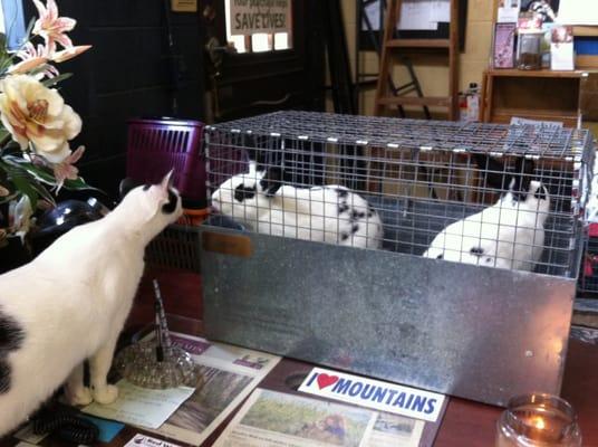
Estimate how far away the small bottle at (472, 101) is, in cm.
296.3
